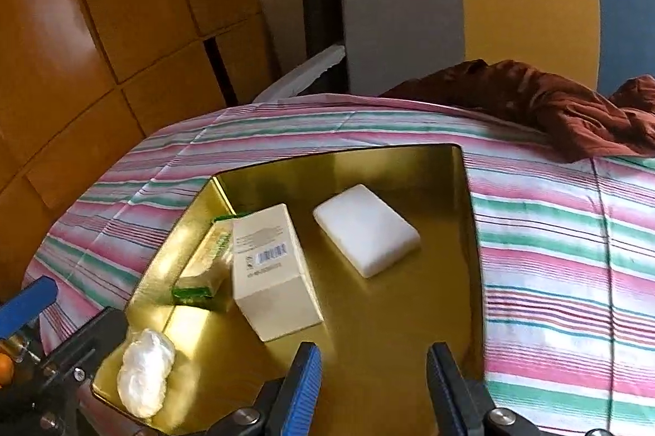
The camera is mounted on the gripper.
The white box at (273,292) stays where it is. Does the gold tin tray at (373,435) need to be moved left or right to reach it?
[A] right [B] left
B
Please say whether the white box at (273,292) is too wide for gripper fingers that open to 4 cm.
[A] Yes [B] No
A
Down or up in the picture: which way must the white box at (273,292) go to end up at the gold tin tray at (373,435)?
[A] up [B] down
B
